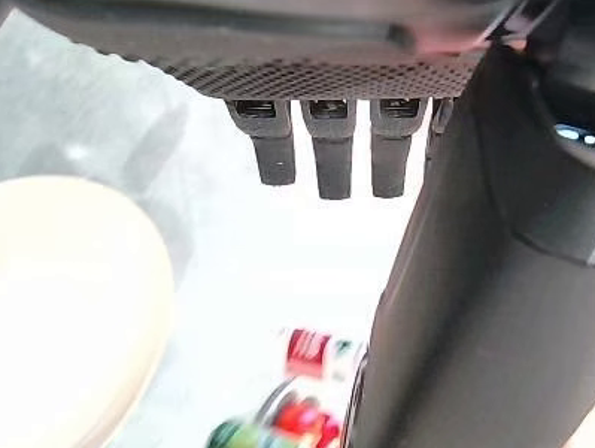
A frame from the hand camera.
1. From the camera, how far is pixel (477, 390)? A rough figure will do. Reply in plain English.
I'd say 0.06 meters.
2. Is pixel (134, 72) farther from the camera than pixel (64, 181)?
Yes.
3. distance from camera to pixel (36, 392)? A rough figure will do. Reply in plain English.
I'd estimate 0.29 meters.
4. Depth reading at pixel (32, 447)? A rough figure will do. Reply in plain English.
Roughly 0.29 meters from the viewpoint.
5. What's the camera depth reading for pixel (5, 150)? A rough figure will do. Reply in plain English.
0.27 meters or so.
